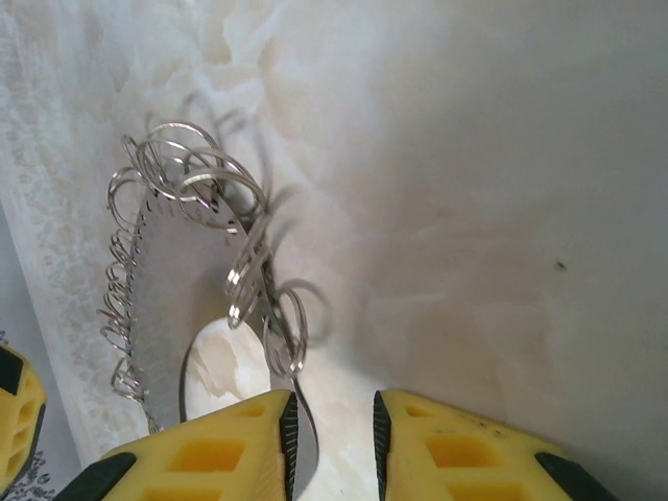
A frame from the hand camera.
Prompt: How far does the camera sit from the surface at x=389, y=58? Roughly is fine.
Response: approx. 7 centimeters

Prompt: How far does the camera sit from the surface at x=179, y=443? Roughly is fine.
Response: approx. 7 centimeters

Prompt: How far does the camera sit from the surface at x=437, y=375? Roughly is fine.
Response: approx. 8 centimeters

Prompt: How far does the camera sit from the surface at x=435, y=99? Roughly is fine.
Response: approx. 7 centimeters

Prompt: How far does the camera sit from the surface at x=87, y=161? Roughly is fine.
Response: approx. 22 centimeters

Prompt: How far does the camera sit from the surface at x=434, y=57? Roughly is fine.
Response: approx. 7 centimeters

